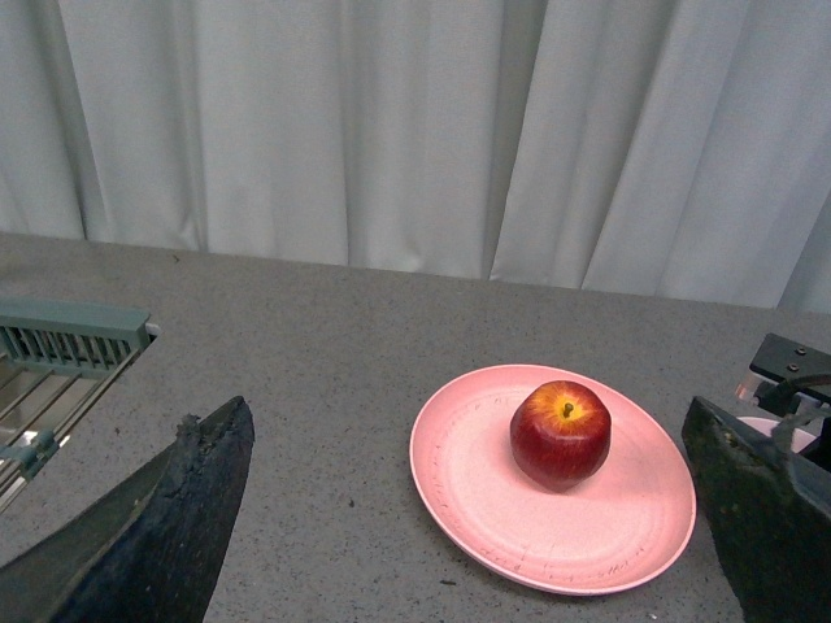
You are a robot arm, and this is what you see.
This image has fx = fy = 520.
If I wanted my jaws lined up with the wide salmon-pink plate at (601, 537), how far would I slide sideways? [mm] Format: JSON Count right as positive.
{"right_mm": 132}
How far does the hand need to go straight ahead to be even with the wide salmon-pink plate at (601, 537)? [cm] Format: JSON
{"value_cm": 17.6}
